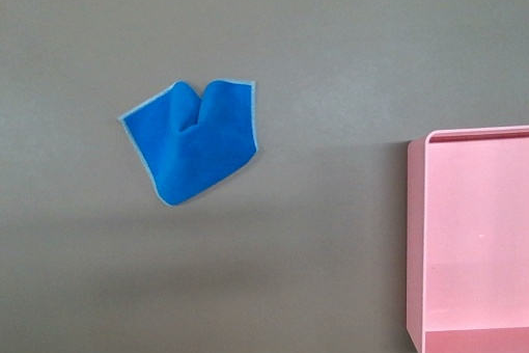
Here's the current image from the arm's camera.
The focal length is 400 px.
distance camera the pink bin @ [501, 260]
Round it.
around 24 in
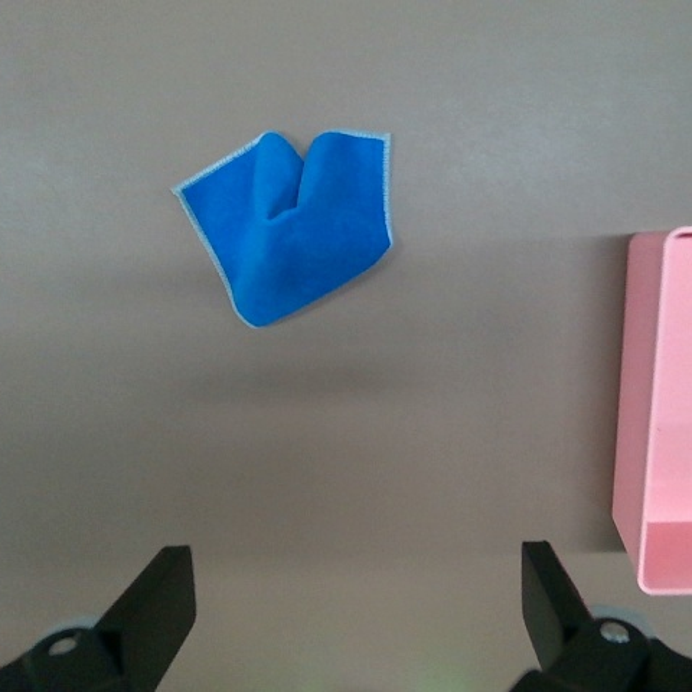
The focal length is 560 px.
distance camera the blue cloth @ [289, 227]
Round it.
around 18 in
